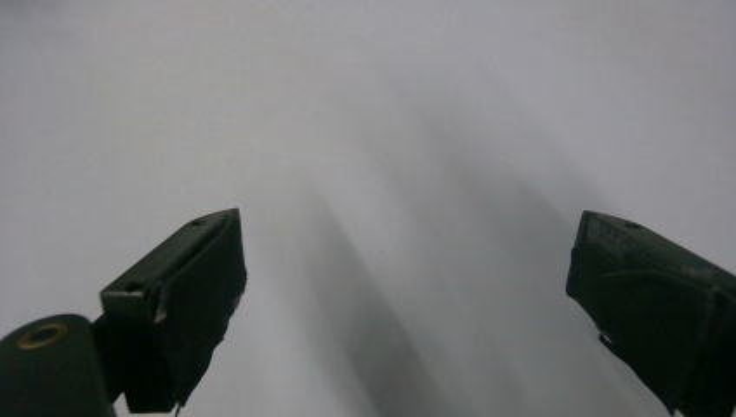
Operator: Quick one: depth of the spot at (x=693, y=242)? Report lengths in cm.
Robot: About 14.6 cm from the camera.
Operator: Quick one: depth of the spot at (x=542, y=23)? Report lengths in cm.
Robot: About 18.8 cm from the camera.
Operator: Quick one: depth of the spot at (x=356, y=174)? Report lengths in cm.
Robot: About 16.6 cm from the camera.
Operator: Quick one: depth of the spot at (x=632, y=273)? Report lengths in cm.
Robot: About 7.3 cm from the camera.
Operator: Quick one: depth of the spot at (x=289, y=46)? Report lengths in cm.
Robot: About 19.4 cm from the camera.
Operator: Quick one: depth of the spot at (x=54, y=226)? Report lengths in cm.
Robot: About 16.8 cm from the camera.
